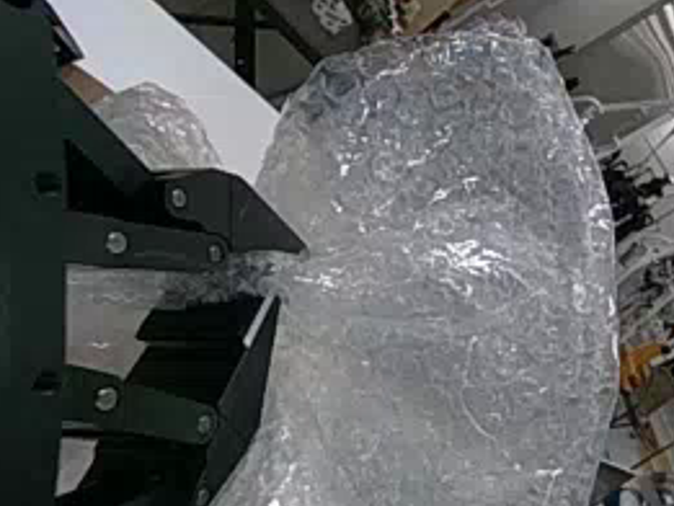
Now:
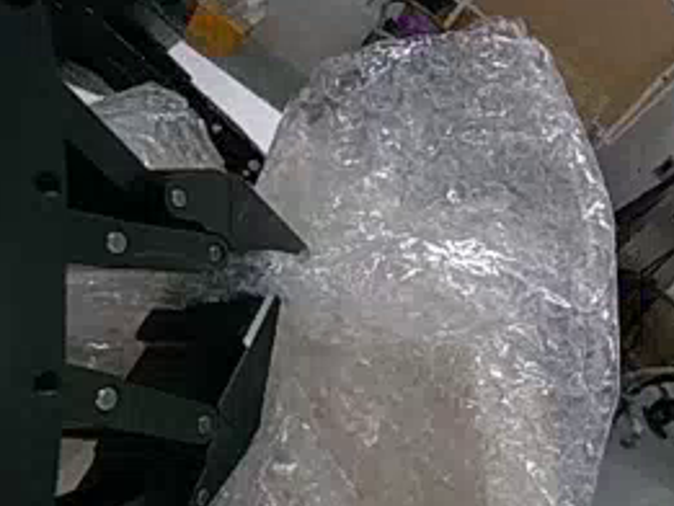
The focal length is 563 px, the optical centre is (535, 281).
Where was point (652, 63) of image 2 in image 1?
out of view
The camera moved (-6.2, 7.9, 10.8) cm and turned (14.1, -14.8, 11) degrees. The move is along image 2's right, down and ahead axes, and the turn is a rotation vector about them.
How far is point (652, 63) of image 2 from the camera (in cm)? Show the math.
In image 1: out of view, so can't triangulate
Depth by eye ~ 349.7 cm
